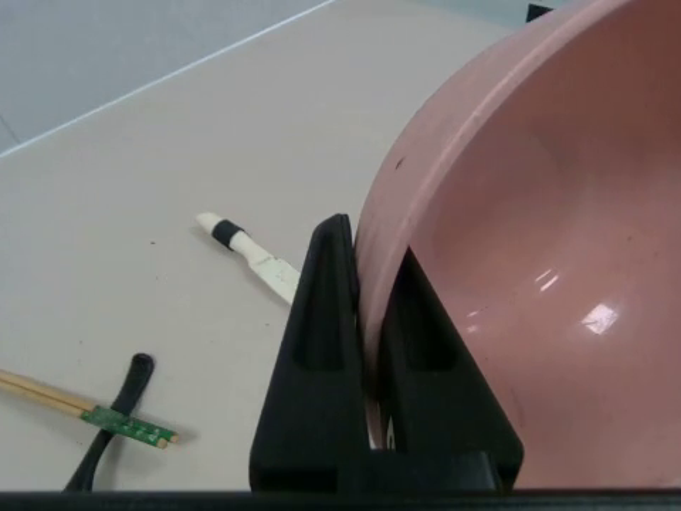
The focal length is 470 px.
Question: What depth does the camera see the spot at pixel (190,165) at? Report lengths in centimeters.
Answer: 55.9 cm.

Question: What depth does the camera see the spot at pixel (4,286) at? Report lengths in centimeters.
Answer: 45.3 cm.

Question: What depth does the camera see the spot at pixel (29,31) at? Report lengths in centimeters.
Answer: 54.7 cm.

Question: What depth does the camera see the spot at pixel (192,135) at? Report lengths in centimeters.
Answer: 61.1 cm.

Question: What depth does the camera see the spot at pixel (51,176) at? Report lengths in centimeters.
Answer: 58.5 cm.

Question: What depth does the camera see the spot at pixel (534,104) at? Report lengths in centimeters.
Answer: 13.4 cm.

